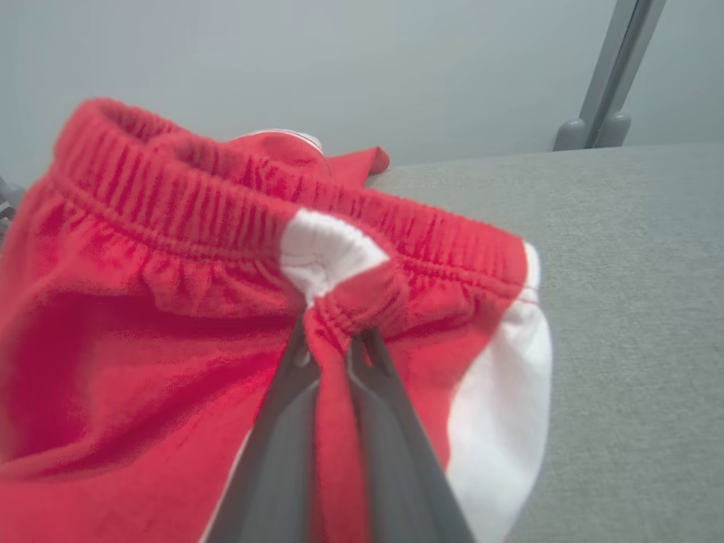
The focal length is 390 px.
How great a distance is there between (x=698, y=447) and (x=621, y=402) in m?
0.032

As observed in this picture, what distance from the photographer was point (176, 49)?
51.3 centimetres

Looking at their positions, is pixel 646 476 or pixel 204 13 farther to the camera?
pixel 204 13

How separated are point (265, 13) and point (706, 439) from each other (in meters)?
0.577

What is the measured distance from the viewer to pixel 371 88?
562 mm

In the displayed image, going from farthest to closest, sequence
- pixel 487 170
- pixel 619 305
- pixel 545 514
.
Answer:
1. pixel 487 170
2. pixel 619 305
3. pixel 545 514

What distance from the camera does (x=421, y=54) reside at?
0.529 metres

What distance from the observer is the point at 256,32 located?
501mm

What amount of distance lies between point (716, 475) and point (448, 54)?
530 mm

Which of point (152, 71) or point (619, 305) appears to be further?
point (152, 71)

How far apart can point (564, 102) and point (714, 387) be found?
20.59 inches

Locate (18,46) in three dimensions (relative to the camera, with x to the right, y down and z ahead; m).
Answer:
(-0.477, -0.314, 0.495)

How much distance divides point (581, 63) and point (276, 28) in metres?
0.418

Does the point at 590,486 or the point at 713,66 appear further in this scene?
the point at 713,66

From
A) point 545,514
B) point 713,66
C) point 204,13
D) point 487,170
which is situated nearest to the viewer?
point 545,514

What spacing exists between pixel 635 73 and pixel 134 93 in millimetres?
727

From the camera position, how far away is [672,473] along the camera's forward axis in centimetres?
15.9

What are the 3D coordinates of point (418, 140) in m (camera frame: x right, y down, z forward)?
(0.090, -0.209, 0.628)

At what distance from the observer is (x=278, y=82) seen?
21.75 inches

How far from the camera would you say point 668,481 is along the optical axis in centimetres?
15.7

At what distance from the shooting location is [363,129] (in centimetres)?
61.1

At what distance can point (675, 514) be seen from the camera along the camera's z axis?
150 mm

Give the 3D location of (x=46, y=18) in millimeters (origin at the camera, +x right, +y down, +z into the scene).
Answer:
(-416, -334, 471)
